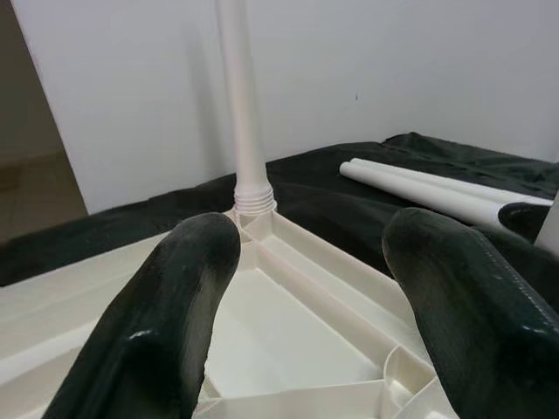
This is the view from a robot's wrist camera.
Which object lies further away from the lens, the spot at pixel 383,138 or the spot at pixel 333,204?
The spot at pixel 383,138
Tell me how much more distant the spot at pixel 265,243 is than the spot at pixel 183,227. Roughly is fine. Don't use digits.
Two hundred seventy-three millimetres
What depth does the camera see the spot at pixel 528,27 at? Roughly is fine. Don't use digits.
Eight hundred four millimetres
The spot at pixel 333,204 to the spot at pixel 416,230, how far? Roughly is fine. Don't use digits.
Three hundred forty-eight millimetres
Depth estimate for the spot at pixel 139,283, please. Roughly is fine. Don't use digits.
Sixty-five millimetres
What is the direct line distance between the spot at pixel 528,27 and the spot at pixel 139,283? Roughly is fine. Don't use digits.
One thousand thirty millimetres
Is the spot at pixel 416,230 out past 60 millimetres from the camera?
Yes
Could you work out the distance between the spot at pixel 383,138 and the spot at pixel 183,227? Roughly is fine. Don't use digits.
Six hundred fifty-four millimetres
